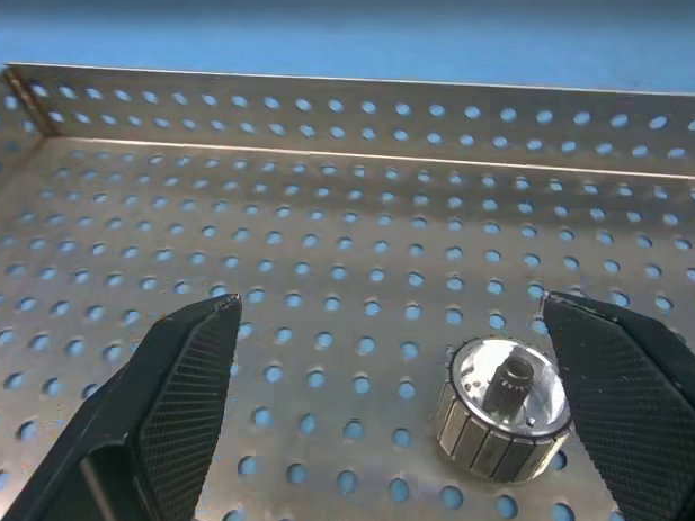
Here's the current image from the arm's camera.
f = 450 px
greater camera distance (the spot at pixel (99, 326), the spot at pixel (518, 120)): The spot at pixel (518, 120)
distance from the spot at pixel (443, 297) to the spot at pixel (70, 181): 20.4 centimetres
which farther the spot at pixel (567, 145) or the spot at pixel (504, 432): The spot at pixel (567, 145)
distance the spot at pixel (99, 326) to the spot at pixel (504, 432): 15.9 centimetres
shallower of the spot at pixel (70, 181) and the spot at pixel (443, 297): The spot at pixel (443, 297)
